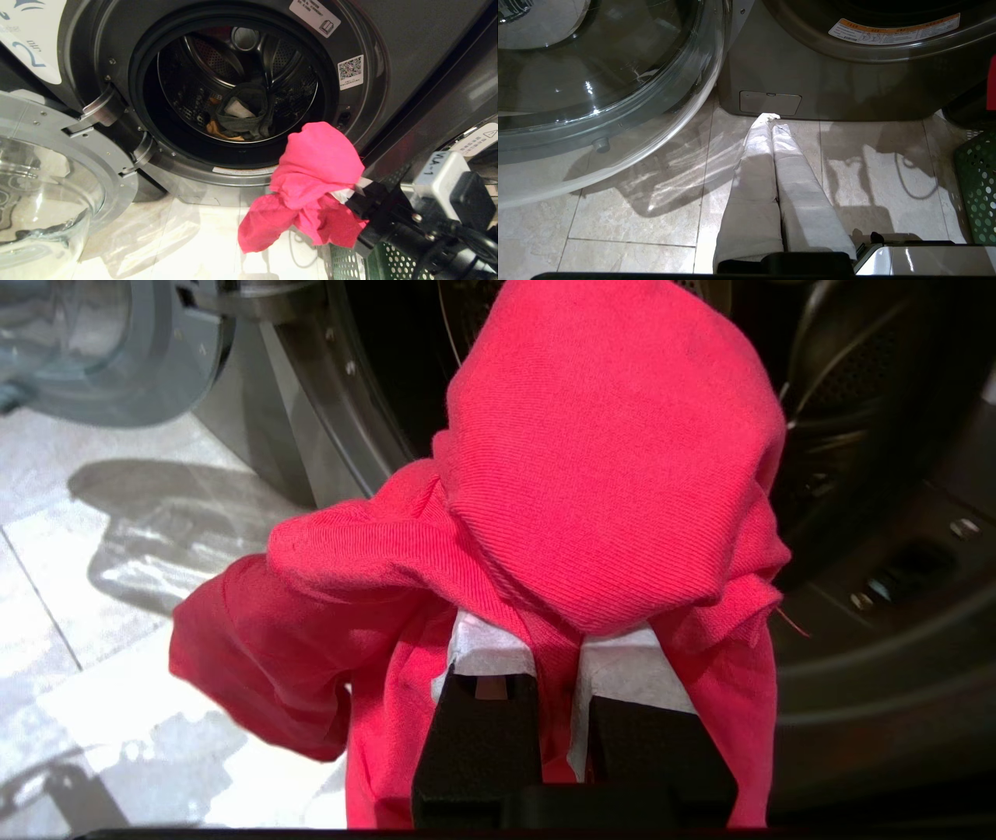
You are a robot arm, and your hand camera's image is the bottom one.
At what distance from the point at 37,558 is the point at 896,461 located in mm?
1072

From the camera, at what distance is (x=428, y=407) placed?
1.583ft

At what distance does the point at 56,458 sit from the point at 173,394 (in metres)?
0.635

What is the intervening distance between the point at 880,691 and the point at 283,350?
0.528 m

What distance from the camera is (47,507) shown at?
843mm

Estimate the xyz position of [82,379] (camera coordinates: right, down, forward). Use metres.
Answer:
(-0.416, -0.180, 0.494)

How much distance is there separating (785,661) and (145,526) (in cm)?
95.5

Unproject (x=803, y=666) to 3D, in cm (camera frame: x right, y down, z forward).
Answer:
(18.0, 6.3, 29.2)

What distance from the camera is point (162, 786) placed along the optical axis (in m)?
0.634

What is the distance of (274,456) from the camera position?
2.666 ft

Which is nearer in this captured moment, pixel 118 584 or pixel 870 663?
pixel 870 663

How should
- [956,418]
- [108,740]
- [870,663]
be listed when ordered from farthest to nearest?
1. [108,740]
2. [870,663]
3. [956,418]

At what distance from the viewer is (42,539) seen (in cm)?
80.9

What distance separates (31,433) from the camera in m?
0.928

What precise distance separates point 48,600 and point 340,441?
60.4 cm

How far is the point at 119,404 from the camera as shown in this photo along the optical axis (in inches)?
20.31

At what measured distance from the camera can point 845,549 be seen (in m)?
0.239

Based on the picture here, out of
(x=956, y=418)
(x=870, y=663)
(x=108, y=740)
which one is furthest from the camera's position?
(x=108, y=740)

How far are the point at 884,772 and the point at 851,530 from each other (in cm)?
15.1

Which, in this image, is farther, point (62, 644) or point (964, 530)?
point (62, 644)

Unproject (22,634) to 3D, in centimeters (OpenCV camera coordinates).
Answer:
(-69.4, 10.7, 72.2)

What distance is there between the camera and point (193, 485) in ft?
2.956

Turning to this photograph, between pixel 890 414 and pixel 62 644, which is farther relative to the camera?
pixel 62 644
